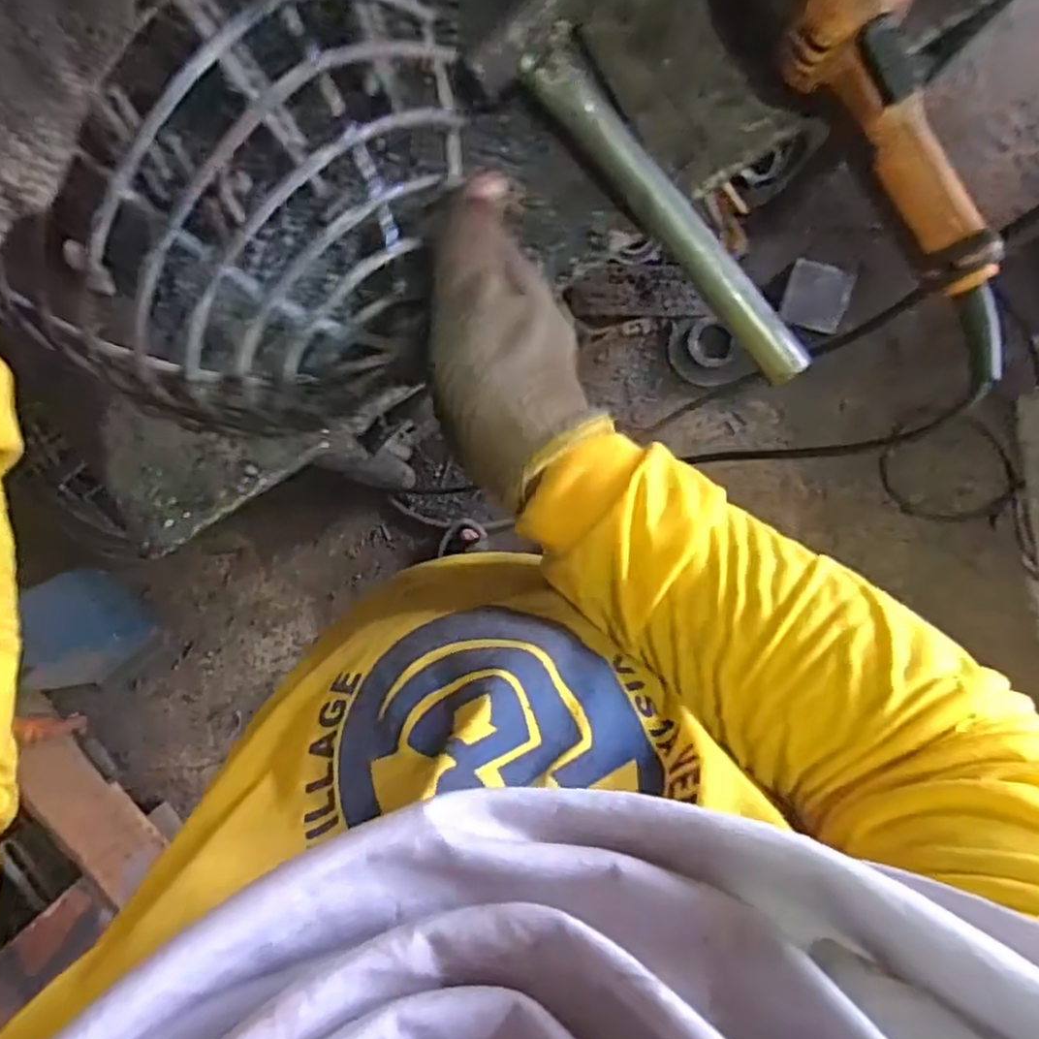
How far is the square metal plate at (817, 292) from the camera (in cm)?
115.7
